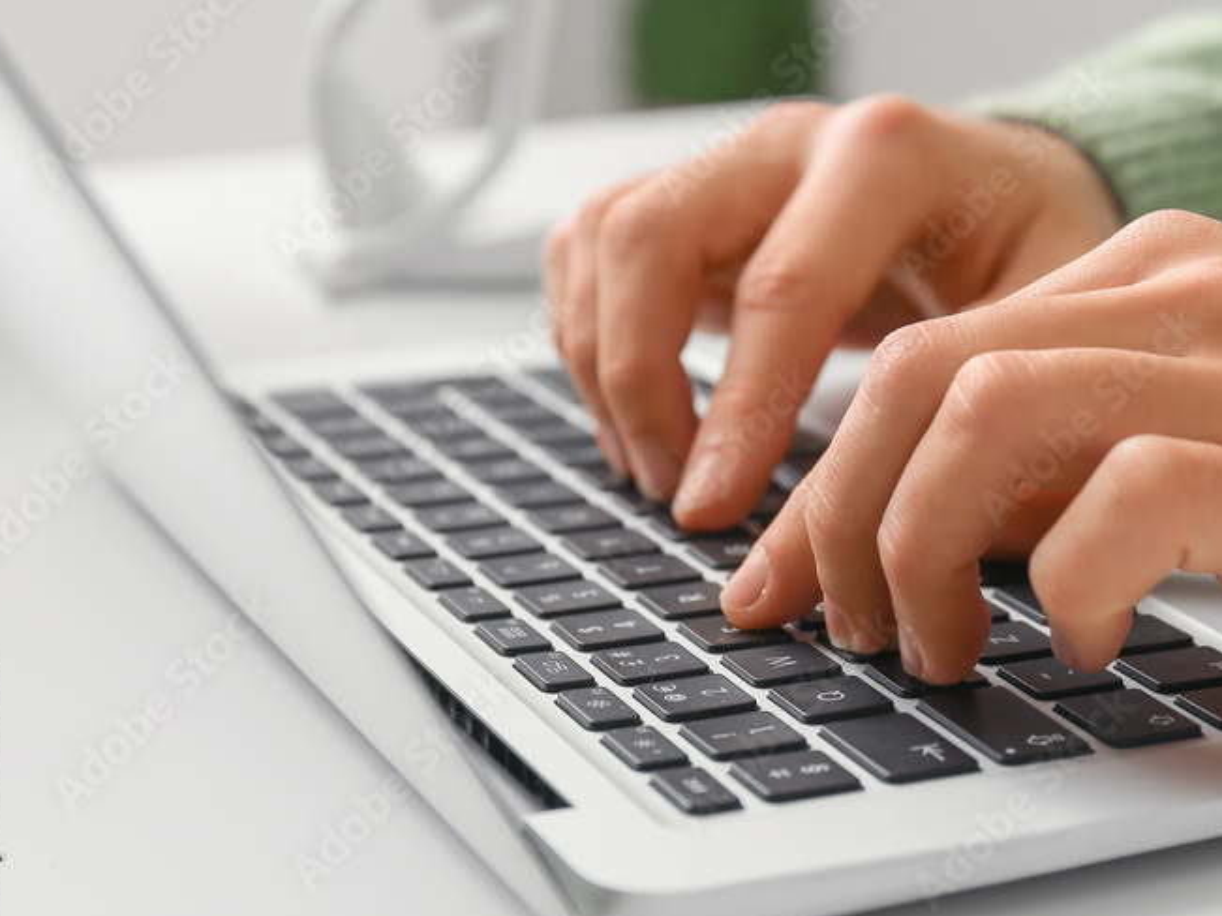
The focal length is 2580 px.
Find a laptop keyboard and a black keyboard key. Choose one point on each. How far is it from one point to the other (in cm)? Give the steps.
Laptop keyboard: at (665, 625), depth: about 42.4 cm
Black keyboard key: at (1003, 725), depth: about 38.3 cm
Offset across the image: about 5.5 cm
Depth offset = 42.4 - 38.3 = 4.1 cm
Straight-line distance = sqrt(offset across the image^2 + depth offset^2) = sqrt(5.5^2 + 4.1^2) = 6.9 cm
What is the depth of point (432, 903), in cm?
34.2
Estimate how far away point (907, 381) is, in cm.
40.3
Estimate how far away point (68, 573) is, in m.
0.368
